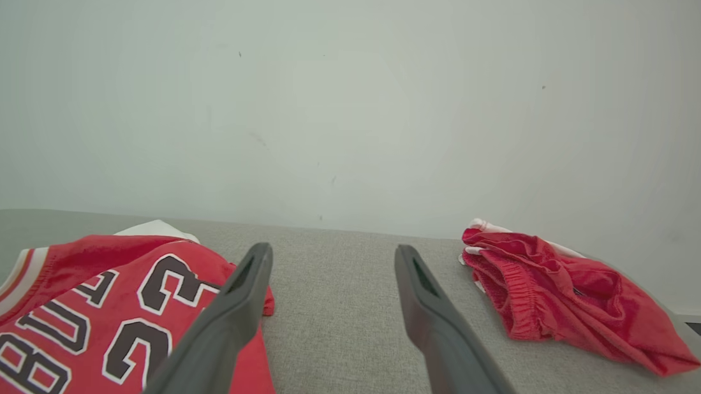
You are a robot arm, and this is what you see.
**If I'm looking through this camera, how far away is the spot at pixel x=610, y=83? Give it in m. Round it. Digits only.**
0.55

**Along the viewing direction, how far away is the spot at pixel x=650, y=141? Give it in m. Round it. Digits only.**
0.58

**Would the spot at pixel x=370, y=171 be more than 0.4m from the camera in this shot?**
yes

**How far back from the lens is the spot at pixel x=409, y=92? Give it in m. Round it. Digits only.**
0.59

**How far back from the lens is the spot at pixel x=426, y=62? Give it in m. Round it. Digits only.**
0.57

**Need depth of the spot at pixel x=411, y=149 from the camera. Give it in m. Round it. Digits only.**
0.63

